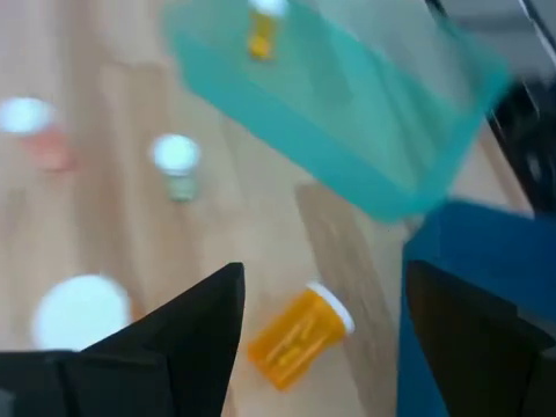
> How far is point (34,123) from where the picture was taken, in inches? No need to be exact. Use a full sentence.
Point (34,123) is at a depth of 10 in.
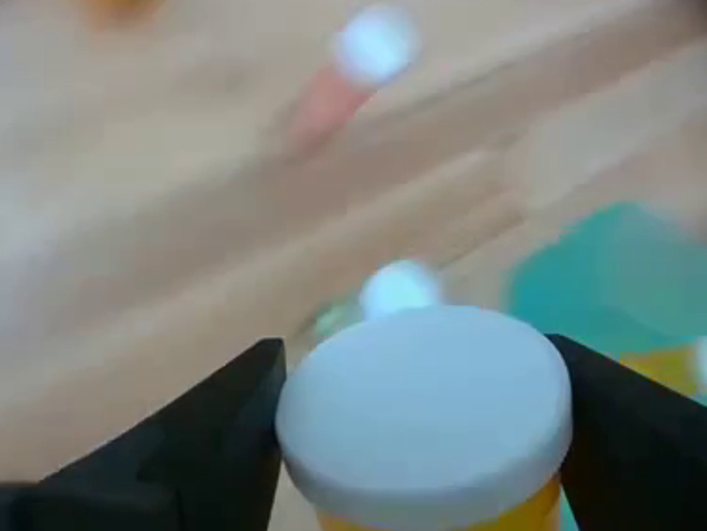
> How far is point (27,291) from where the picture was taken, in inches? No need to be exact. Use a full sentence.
Point (27,291) is at a depth of 9 in.
